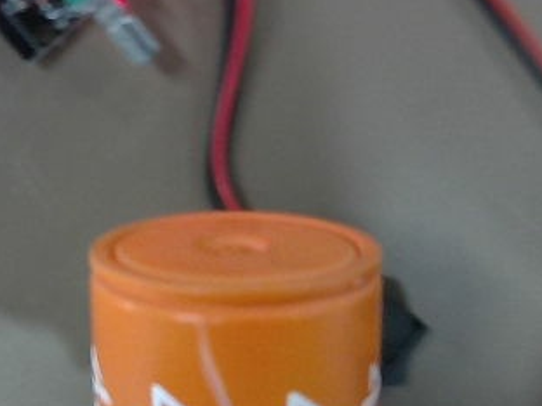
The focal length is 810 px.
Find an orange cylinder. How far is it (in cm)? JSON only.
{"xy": [235, 320], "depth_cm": 10.9}
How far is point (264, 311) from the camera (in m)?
0.109
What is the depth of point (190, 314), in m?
0.110
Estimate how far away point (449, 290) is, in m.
0.194
